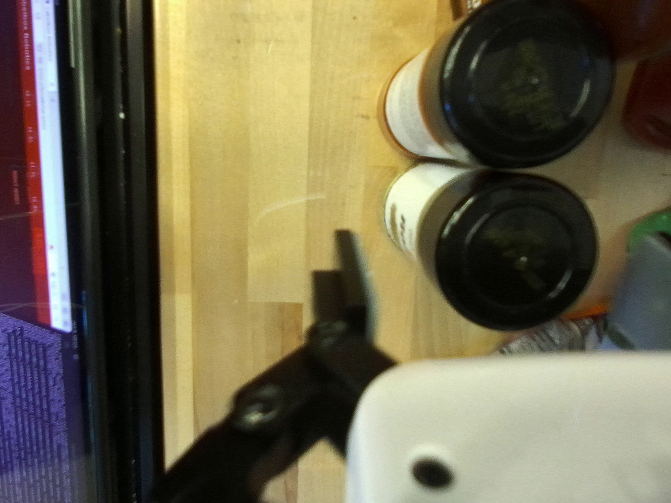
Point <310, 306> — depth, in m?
about 0.248 m
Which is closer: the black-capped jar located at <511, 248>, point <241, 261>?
the black-capped jar located at <511, 248>
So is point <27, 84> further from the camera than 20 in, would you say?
no
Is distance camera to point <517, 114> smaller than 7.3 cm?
no
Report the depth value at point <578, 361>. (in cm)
about 9.5 cm
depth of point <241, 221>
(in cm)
about 23.6 cm
